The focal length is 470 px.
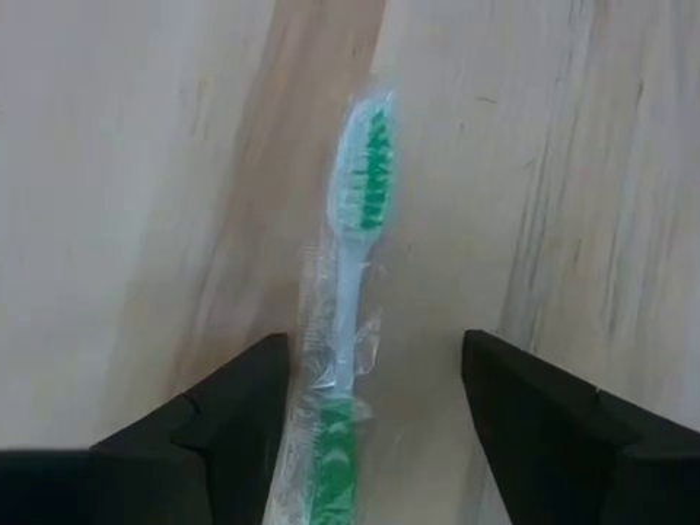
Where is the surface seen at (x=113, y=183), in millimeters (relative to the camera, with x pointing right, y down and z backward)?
(-51, -17, -99)

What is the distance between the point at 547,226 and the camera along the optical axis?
0.336ft

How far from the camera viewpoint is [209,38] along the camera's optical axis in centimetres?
10.1

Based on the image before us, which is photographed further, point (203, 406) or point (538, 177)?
point (538, 177)

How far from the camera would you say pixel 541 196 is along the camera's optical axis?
4.04 inches

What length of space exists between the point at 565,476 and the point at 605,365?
4.2cm

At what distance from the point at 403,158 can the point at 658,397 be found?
7.5 centimetres

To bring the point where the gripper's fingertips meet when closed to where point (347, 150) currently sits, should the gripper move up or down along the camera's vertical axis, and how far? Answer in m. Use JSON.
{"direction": "up", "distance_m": 0.044}

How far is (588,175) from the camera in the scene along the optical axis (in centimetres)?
10.3

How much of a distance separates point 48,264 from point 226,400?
0.188 ft

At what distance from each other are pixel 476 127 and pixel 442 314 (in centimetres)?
4.1

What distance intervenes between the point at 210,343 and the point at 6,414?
46 millimetres

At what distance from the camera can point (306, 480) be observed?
97mm

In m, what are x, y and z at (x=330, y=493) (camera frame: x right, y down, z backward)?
(-0.004, 0.048, -0.097)

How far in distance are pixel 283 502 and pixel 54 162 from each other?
0.087 m

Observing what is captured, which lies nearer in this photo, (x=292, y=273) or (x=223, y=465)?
(x=223, y=465)

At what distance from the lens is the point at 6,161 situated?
0.324ft

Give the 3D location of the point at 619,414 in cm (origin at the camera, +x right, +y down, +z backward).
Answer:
(3.8, 2.2, -6.7)

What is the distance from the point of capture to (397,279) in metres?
0.101

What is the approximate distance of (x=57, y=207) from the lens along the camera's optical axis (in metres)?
0.099

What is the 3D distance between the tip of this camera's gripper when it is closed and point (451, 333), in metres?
0.018

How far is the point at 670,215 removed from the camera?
10.4cm

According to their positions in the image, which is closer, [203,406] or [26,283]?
[203,406]

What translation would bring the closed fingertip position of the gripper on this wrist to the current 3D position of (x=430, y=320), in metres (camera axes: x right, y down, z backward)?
(0.010, -0.008, 0.009)

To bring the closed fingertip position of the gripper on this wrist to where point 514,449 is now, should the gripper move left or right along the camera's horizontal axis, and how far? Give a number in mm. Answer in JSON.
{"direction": "right", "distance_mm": 22}
